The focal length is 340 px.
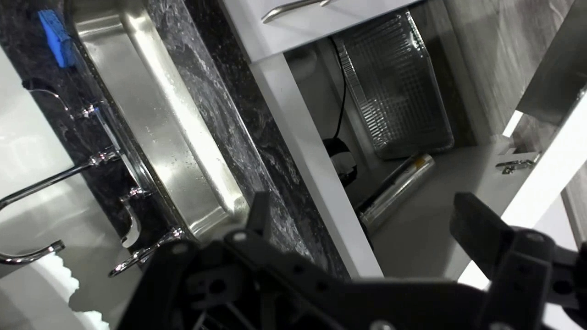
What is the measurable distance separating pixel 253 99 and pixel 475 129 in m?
0.865

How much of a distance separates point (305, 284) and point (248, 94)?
0.315 m

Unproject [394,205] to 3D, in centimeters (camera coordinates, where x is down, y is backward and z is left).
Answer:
(9.9, -84.5, -24.7)

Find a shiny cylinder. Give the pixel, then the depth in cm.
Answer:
(399, 192), 85.7 cm

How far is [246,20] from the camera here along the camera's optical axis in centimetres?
40.1

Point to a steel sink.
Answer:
[155,106]

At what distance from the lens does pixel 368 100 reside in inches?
48.27

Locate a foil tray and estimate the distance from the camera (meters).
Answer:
(394,86), 1.136 meters

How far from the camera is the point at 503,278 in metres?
0.088

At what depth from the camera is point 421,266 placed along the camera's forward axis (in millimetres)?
606

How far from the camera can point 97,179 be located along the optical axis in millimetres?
791

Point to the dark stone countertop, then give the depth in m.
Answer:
(216,86), 0.382 m

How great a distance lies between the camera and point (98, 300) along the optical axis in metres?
0.708

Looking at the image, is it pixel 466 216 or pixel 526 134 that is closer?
pixel 466 216

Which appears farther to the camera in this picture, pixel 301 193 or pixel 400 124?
pixel 400 124

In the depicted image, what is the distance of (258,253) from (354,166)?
97.2 cm

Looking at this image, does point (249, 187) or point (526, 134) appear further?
point (526, 134)

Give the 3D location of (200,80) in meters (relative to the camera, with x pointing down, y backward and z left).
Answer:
(-0.101, -0.401, 0.113)

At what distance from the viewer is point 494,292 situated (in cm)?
8.1

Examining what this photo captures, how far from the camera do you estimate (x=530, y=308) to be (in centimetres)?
7.5

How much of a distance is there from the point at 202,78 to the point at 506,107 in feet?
2.871
